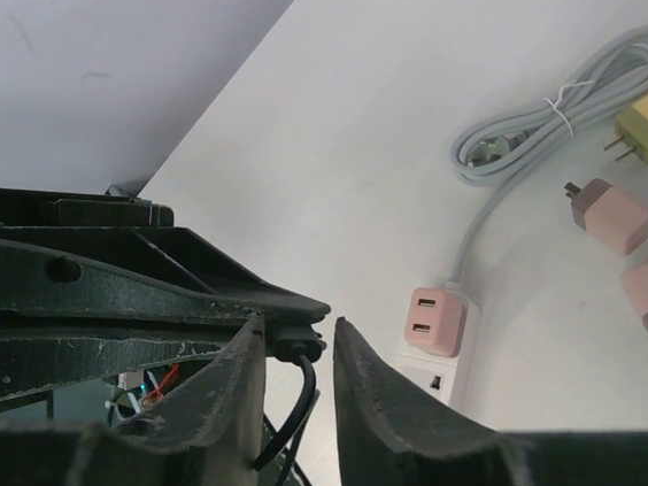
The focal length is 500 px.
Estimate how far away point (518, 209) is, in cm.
40.6
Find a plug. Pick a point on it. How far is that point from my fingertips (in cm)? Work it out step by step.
Where the fingertips would meet: pixel (299, 327), depth ≈ 14.9 cm
Plug: pixel (610, 214), depth ≈ 33.1 cm
Forward = object depth - fingertip depth = 33.1 - 14.9 = 18.2 cm
Right of the fingertips ≈ 20.8 cm
Down from the fingertips ≈ -5.5 cm
Distance = sqrt(forward^2 + right^2 + down^2) = sqrt(18.2^2 + 20.8^2 + (-5.5)^2) = 28.2 cm
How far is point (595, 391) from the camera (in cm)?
33.7
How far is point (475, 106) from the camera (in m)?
0.459
